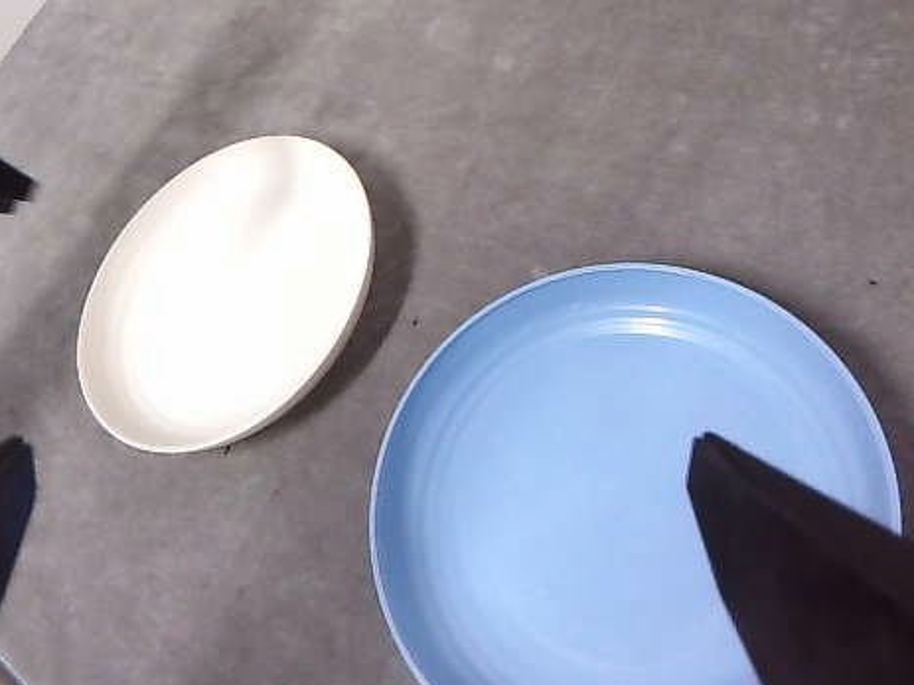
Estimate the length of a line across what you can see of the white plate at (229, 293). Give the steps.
Real span ≈ 19.7 cm
Opposite edges: (111, 435), (343, 158)
Span in pixels = √((343 − 111)² + (435 − 158)²) = 361 px
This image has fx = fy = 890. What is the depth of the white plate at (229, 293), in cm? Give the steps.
Depth = focal length × real span / span in pixels = 890 × 19.7 / 361 = 48.6 cm
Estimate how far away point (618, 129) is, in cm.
45.5
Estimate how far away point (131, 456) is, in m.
0.505
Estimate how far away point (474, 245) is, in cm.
46.0
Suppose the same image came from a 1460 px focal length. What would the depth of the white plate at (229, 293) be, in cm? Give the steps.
Depth = focal length × real span / span in pixels = 1460 × 19.7 / 361 = 79.7 cm
